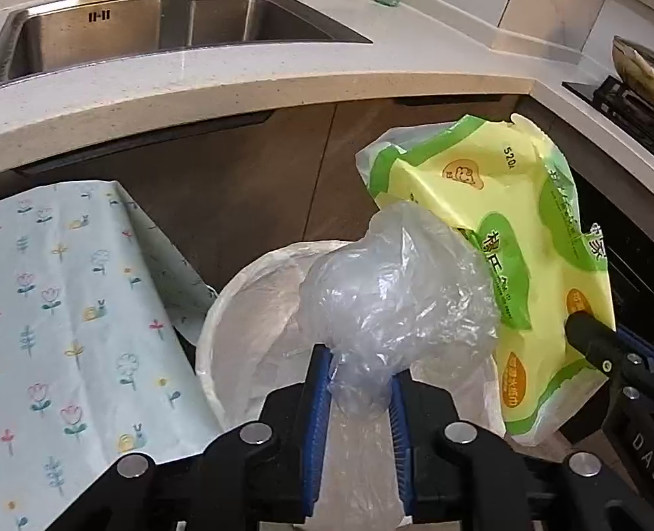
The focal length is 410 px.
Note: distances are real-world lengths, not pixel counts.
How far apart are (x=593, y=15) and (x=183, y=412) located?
1.45 metres

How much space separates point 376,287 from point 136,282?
8.68 inches

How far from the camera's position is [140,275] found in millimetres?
288

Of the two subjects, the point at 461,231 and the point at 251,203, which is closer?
the point at 461,231

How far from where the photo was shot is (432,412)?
8.7cm

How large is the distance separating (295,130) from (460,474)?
48.9 centimetres

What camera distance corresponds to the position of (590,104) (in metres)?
0.72

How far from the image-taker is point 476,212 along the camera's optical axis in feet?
0.52

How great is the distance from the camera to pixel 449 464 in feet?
0.24

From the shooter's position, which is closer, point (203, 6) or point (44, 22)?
point (44, 22)

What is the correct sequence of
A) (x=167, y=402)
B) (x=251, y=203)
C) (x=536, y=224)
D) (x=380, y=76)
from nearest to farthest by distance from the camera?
(x=536, y=224) < (x=167, y=402) < (x=380, y=76) < (x=251, y=203)

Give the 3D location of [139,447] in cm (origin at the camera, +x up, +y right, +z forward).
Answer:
(-10.6, -11.1, 20.5)

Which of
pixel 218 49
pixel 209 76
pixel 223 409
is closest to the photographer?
pixel 223 409

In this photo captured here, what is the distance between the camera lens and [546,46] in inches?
34.83

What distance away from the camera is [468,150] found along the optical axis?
0.16m

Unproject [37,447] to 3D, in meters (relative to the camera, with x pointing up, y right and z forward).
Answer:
(-0.111, -0.177, 0.184)

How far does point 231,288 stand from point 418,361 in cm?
22.3

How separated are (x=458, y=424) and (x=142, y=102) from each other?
0.38 m

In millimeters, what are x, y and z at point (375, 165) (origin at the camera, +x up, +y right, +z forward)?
(40, 19, 159)

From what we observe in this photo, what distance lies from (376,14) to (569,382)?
826 millimetres

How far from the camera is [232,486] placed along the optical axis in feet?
0.21

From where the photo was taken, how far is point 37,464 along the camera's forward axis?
177 mm

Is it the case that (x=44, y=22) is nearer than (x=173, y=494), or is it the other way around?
(x=173, y=494)
